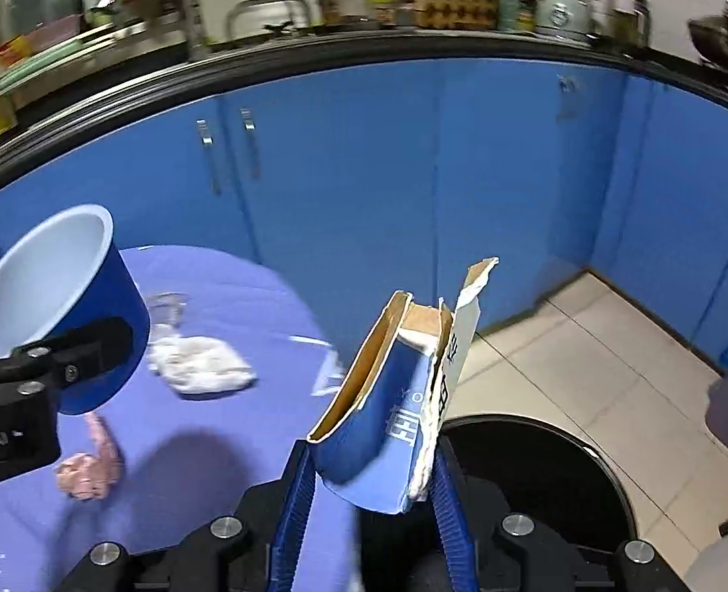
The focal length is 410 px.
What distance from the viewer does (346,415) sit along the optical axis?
0.11 meters

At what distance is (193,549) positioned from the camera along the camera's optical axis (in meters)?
0.06

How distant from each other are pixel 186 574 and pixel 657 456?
1.06 meters

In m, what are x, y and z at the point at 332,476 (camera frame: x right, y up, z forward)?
(-0.009, -0.049, 0.105)

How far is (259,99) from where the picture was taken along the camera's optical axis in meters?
0.52

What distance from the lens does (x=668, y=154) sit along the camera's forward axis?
856 mm

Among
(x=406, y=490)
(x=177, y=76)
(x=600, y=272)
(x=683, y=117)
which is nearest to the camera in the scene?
(x=406, y=490)

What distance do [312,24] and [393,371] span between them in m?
1.03

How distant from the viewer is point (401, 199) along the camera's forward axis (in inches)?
29.00

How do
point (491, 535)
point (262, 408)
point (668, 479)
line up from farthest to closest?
1. point (668, 479)
2. point (262, 408)
3. point (491, 535)

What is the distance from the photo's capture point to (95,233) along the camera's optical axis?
148mm

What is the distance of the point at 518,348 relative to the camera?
1063mm

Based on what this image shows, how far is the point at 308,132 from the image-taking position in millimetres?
580

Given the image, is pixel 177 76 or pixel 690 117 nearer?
pixel 177 76

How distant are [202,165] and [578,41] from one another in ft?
3.98

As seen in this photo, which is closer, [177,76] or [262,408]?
[262,408]

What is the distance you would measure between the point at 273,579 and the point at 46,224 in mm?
177

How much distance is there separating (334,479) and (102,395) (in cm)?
10.4

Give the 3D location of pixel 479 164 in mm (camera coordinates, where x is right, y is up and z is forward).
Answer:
(229, 267, 778)

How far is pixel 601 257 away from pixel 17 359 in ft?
4.75

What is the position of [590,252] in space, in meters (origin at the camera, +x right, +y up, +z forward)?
(0.756, 0.165, 1.231)

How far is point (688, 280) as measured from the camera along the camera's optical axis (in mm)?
929

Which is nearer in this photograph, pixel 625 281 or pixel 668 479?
pixel 668 479
